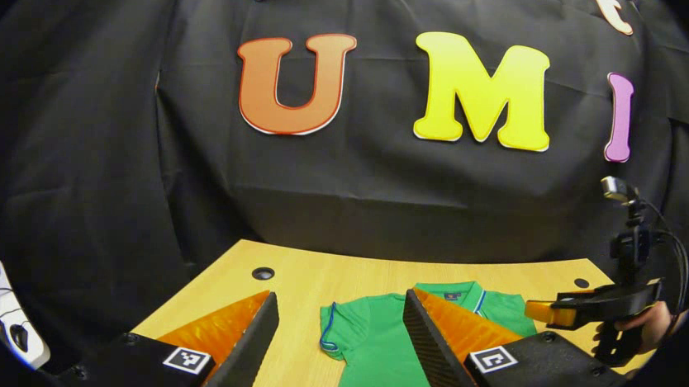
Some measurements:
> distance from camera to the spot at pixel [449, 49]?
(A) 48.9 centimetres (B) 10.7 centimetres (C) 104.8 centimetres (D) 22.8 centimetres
A
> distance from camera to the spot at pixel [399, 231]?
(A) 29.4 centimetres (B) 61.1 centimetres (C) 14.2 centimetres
B
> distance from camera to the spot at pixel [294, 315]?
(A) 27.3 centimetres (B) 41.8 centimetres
B
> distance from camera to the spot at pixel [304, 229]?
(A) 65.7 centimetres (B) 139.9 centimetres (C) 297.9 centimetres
A
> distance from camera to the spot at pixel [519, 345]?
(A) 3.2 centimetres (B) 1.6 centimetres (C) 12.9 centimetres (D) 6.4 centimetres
D
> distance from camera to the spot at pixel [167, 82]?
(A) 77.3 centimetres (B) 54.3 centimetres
B
